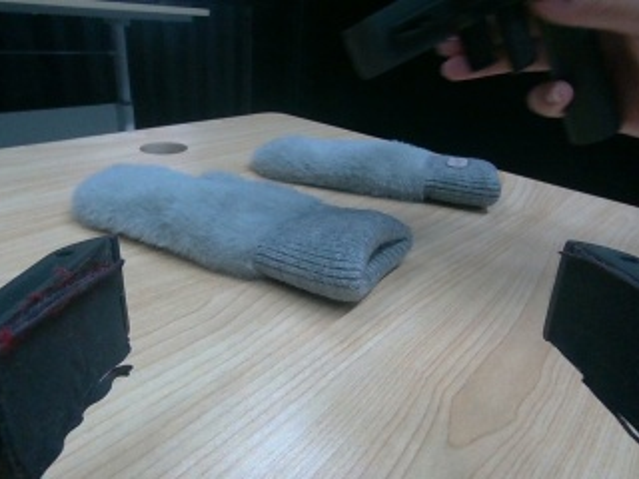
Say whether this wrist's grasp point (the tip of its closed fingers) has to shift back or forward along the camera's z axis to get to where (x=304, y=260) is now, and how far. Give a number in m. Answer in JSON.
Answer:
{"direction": "forward", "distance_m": 0.106}

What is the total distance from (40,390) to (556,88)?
243 mm

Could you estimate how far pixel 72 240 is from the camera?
263 mm

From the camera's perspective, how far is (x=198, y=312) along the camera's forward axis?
0.698 feet

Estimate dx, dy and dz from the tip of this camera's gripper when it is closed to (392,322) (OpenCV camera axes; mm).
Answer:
(33, 34, 107)

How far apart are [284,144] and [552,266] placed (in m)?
0.237

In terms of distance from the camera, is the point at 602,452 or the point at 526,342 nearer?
the point at 602,452

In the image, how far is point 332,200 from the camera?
36.0 centimetres

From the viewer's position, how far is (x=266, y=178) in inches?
15.78

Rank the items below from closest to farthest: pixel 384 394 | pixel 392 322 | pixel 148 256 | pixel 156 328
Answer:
1. pixel 384 394
2. pixel 156 328
3. pixel 392 322
4. pixel 148 256

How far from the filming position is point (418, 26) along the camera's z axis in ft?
0.610

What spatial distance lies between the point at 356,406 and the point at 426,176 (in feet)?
0.788

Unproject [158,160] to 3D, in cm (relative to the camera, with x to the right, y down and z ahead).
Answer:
(-15.9, -7.8, 41.9)

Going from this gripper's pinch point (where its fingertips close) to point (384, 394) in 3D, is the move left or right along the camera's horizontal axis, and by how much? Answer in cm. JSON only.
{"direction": "right", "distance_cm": 2.3}

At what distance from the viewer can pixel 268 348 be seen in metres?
0.194

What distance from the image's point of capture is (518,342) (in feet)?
0.709

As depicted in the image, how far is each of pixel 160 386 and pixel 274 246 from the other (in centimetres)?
9.1

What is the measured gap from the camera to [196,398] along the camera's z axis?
165mm

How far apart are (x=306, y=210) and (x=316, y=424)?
140 mm

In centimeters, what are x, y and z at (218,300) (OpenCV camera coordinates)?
(-5.3, 3.2, 22.3)

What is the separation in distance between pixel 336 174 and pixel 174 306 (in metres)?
0.204

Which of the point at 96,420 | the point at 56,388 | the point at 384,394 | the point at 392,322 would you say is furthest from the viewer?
the point at 392,322

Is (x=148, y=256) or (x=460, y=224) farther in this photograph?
(x=460, y=224)

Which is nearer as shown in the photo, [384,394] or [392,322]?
[384,394]

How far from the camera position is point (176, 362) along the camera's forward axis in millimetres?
181

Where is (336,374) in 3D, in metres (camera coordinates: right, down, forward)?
(0.007, 0.057, 0.184)

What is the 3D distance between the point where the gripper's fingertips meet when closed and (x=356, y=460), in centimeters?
7.7
